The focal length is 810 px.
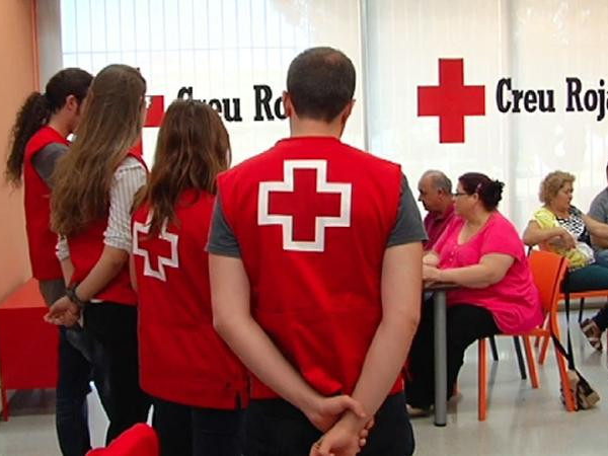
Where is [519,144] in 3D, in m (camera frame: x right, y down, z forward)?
(1.35, -0.53, 5.10)

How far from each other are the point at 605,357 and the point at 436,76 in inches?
76.3

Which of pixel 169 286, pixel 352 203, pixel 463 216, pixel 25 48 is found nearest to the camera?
pixel 352 203

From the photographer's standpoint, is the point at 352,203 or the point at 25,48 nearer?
the point at 352,203

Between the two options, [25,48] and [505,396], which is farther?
[25,48]

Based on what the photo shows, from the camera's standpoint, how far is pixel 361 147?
5.03m

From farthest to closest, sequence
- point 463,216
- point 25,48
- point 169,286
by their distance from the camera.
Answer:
point 25,48, point 463,216, point 169,286

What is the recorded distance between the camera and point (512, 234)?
333cm

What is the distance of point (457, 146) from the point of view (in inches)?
199

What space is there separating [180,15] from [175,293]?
3430 millimetres

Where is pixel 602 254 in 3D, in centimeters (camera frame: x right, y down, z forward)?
(169, 15, 459)

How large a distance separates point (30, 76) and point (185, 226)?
10.8ft

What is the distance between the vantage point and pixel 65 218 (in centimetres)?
195

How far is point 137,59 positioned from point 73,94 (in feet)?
8.63

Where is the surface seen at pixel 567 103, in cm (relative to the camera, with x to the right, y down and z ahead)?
(166, -78, 509)

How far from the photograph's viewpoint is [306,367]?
1290mm

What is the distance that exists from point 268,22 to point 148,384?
3458mm

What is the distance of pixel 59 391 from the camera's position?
2.31 m

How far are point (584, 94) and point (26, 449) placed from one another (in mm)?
3828

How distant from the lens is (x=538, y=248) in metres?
4.24

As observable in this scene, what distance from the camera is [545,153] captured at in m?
5.12

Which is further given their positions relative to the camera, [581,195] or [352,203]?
[581,195]

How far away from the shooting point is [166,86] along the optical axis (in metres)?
4.87
